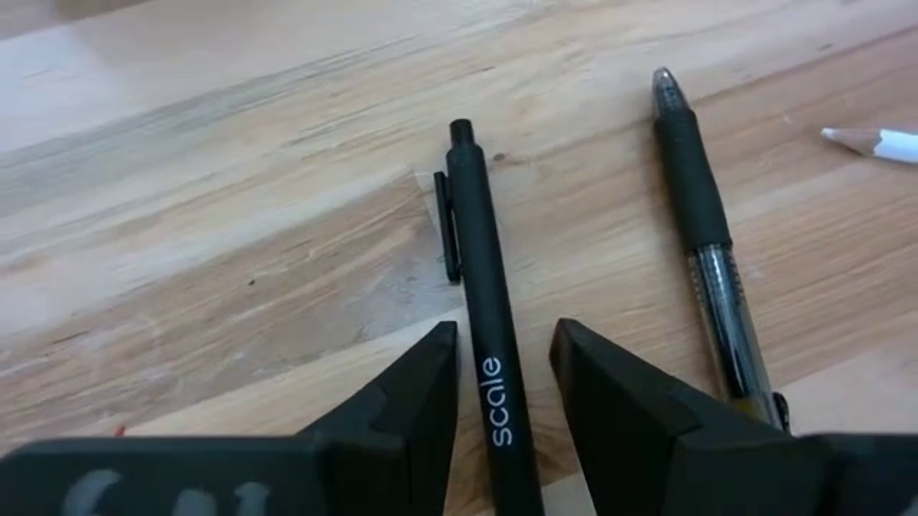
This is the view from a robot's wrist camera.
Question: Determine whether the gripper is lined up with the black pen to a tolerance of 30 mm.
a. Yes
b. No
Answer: a

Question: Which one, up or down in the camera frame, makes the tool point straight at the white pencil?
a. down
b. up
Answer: b

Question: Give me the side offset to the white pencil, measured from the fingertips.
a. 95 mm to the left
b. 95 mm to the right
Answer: b

